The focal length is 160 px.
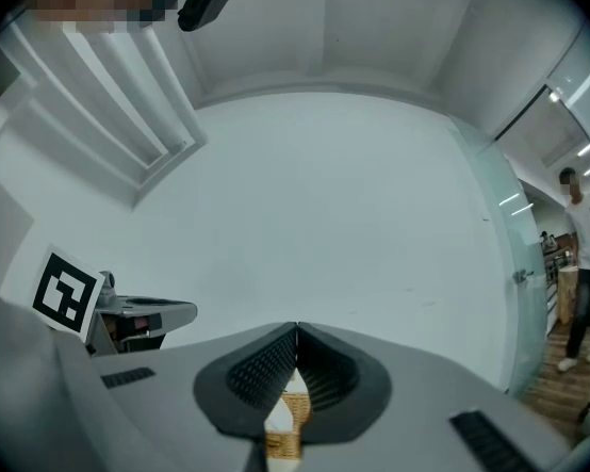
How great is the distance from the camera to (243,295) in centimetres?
60.2

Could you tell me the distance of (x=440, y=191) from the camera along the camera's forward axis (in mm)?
673

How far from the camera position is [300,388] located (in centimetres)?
45.4

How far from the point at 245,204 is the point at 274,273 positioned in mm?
344

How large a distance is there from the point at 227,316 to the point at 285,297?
25.7cm

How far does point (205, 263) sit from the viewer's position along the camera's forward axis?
2.132ft

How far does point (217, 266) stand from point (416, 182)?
3.436ft

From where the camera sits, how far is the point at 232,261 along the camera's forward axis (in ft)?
2.113

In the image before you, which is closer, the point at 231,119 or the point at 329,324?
the point at 329,324

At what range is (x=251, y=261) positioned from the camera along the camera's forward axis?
0.639 m

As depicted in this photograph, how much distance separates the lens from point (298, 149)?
0.793 meters

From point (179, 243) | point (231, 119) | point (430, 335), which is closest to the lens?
point (430, 335)

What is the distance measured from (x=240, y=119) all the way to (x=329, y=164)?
2.308 feet

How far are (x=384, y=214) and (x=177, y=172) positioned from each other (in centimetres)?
117.5

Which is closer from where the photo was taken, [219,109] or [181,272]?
[181,272]

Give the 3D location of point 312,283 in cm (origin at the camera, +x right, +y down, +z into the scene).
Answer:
(6.8, 18.5, 59.8)

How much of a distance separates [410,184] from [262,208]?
0.742m

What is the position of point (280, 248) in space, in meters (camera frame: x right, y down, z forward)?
(-0.059, 0.052, 0.647)

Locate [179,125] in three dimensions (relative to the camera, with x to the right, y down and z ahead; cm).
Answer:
(-89.0, -86.5, 94.8)

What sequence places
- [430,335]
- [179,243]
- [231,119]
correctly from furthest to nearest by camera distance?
[231,119] → [179,243] → [430,335]

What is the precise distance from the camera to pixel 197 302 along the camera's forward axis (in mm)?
603

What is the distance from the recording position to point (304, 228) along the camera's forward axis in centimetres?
66.5
